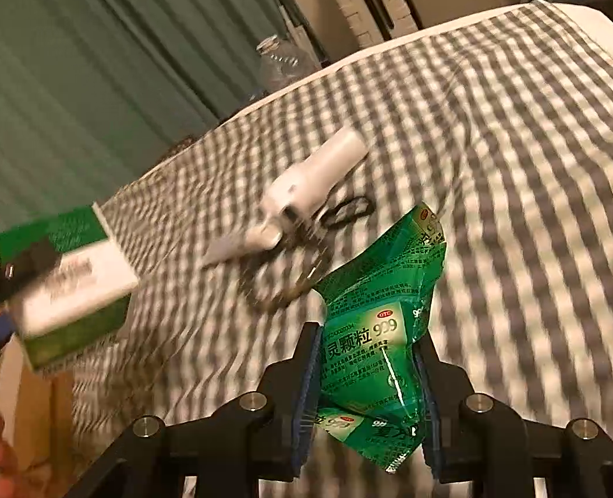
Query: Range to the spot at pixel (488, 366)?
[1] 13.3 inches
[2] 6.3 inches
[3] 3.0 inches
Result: [2]
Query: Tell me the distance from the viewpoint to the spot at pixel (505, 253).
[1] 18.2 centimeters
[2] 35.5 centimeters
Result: [1]
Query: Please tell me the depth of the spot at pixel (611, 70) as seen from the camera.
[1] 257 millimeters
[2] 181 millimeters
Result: [2]
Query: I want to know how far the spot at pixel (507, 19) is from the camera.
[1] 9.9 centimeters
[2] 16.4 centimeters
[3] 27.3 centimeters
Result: [3]
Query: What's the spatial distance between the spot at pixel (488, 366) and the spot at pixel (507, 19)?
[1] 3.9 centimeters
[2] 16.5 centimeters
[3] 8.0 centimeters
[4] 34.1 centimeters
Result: [4]
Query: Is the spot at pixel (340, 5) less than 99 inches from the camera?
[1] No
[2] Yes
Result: [2]
